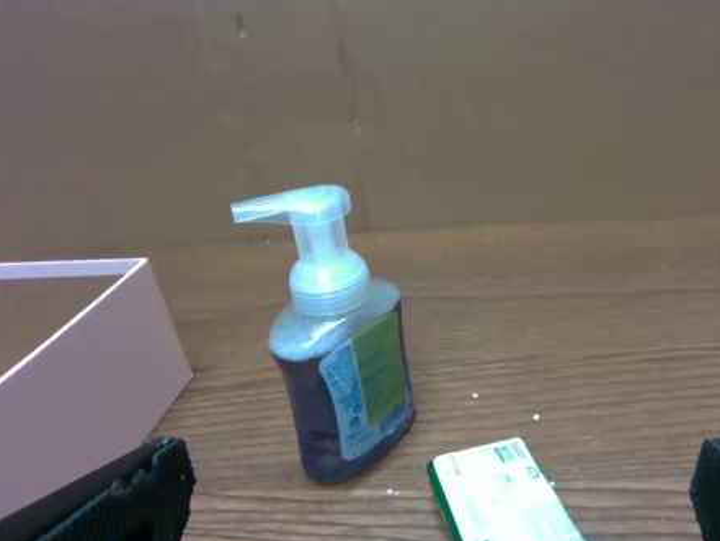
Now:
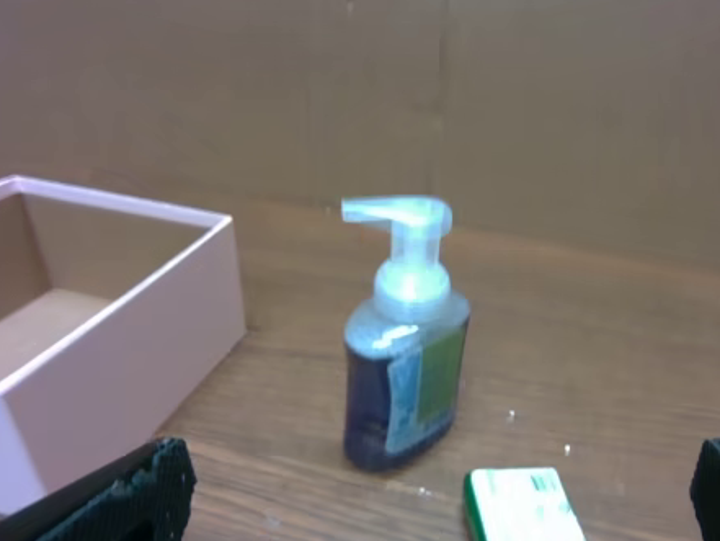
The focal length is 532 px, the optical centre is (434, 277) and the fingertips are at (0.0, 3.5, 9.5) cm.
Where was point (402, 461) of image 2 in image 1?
[365, 467]
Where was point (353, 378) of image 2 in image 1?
[291, 387]
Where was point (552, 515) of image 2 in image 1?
[521, 483]
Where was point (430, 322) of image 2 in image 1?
[354, 310]
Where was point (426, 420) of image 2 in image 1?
[380, 417]
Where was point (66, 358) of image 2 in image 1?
out of view
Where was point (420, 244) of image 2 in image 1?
[325, 232]
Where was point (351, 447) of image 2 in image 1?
[307, 463]
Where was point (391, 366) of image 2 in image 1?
[322, 364]
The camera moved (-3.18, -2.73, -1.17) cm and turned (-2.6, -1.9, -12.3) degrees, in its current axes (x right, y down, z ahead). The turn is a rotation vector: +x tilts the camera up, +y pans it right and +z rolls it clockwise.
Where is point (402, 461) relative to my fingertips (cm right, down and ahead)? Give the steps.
Match in image 1: (365, 467)
Lens distortion: small
Without the rotation = (365, 467) rotated by (2.6, 1.9, 12.3) degrees = (348, 423)
Shift in x = 348 - 402 = -54 px
Pixels from centre = 348 - 434 = -86 px
Depth = (focal length × move right - pixels from centre × move ahead) / shift = (532 × (-3.18) - (-86) × (-1.17)) / (-54) = (-1691.76 - 100.62) / (-54) = -1792.38 / (-54) = 33.2 cm
Right of the camera = (x - centre x) × depth / focal length = (402 - 434) × 33.2 / 532 = -2.0 cm
Down from the camera = (y - centre y) × depth / focal length = (461 - 277) × 33.2 / 532 = 11.5 cm
From the fingertips = (right, down, depth) - fingertips = (-2.0, 11.5, 33.2) - (0.0, 3.5, 9.5) = (-2.0, 8.0, 23.7) cm
Between the fingers? no
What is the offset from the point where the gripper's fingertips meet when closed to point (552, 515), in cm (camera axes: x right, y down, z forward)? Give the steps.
Match in image 1: (521, 483)
Lens distortion: small
Without the rotation = (521, 483) rotated by (2.6, 1.9, 12.3) degrees = (495, 472)
Shift in x = 495 - 552 = -57 px
Pixels from centre = 495 - 434 = 61 px
Depth = (focal length × move right - pixels from centre × move ahead) / shift = (532 × (-3.18) - 61 × (-1.17)) / (-57) = (-1691.76 - (-71.37)) / (-57) = -1620.39 / (-57) = 28.4 cm
Right of the camera = (x - centre x) × depth / focal length = (552 - 434) × 28.4 / 532 = 6.3 cm
Down from the camera = (y - centre y) × depth / focal length = (515 - 277) × 28.4 / 532 = 12.7 cm
From the fingertips = (right, down, depth) - fingertips = (6.3, 12.7, 28.4) - (0.0, 3.5, 9.5) = (6.3, 9.2, 18.9) cm
Between the fingers? no
